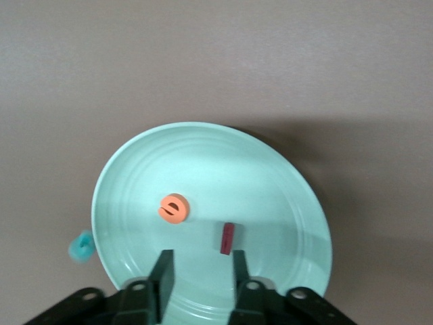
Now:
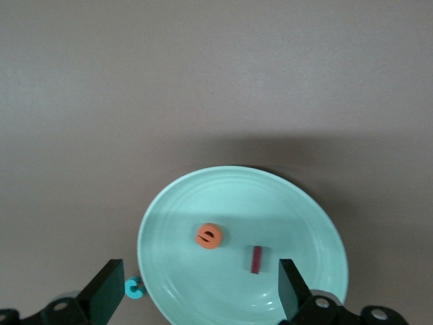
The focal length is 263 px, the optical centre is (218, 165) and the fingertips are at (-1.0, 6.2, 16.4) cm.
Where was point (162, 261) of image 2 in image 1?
[119, 232]
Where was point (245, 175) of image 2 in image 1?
[222, 137]
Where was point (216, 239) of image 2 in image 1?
[182, 213]
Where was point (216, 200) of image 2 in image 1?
[182, 166]
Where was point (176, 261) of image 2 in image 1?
[136, 234]
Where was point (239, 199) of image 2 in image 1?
[213, 169]
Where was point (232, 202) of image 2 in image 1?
[204, 172]
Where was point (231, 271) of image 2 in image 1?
[197, 250]
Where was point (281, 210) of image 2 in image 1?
[263, 187]
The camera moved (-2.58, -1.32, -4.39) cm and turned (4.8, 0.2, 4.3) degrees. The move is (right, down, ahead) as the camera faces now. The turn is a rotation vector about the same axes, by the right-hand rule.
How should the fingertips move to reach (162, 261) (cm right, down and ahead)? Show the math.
Match in image 1: (119, 232)
Lens distortion: small
Without the rotation = (119, 232) rotated by (-4.8, -0.2, -4.3) degrees = (122, 264)
Parallax in x = 122 - 162 = -40 px
Pixels from centre = 122 - 218 = -96 px
Depth = (focal length * move right - pixels from centre * move ahead) / parallax = (263 * (-2.58) - (-96) * (-4.39)) / (-40) = (-678.54 - 421.44) / (-40) = -1099.98 / (-40) = 27.5 cm
Right of the camera = (x - centre x) * depth / focal length = (162 - 218) * 27.5 / 263 = -5.9 cm
Down from the camera = (y - centre y) * depth / focal length = (261 - 165) * 27.5 / 263 = 10.0 cm
From the fingertips = (right, down, depth) - fingertips = (-5.9, 10.0, 27.5) - (-1.0, 6.2, 16.4) = (-4.9, 3.8, 11.1) cm
Between the fingers? no
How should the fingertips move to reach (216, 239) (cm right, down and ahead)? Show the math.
Match in image 1: (182, 213)
Lens distortion: small
Without the rotation = (182, 213) rotated by (-4.8, -0.2, -4.3) degrees = (185, 239)
Parallax in x = 185 - 216 = -31 px
Pixels from centre = 185 - 218 = -33 px
Depth = (focal length * move right - pixels from centre * move ahead) / parallax = (263 * (-2.58) - (-33) * (-4.39)) / (-31) = (-678.54 - 144.87) / (-31) = -823.41 / (-31) = 26.6 cm
Right of the camera = (x - centre x) * depth / focal length = (216 - 218) * 26.6 / 263 = -0.2 cm
Down from the camera = (y - centre y) * depth / focal length = (239 - 165) * 26.6 / 263 = 7.5 cm
From the fingertips = (right, down, depth) - fingertips = (-0.2, 7.5, 26.6) - (-1.0, 6.2, 16.4) = (0.8, 1.3, 10.2) cm
Between the fingers? no
